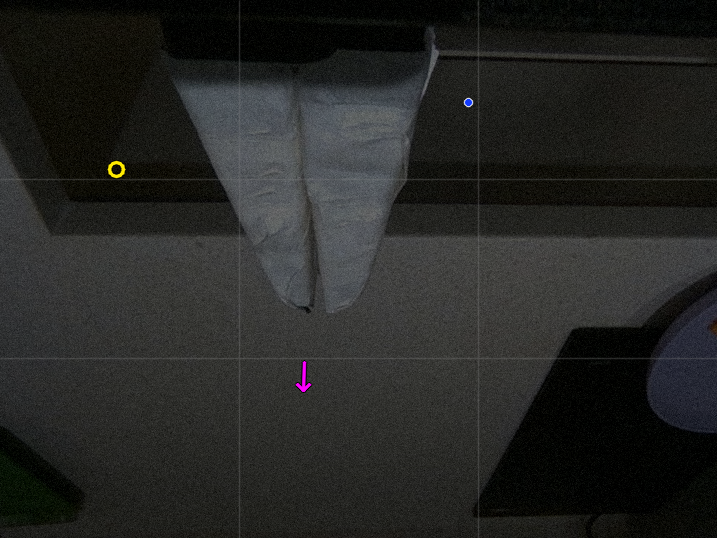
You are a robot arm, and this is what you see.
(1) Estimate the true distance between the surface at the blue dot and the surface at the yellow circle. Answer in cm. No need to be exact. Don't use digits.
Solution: thirty-three centimetres
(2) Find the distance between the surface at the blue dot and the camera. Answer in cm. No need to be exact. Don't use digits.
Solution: forty-seven centimetres
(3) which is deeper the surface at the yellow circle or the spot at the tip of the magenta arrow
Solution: the spot at the tip of the magenta arrow
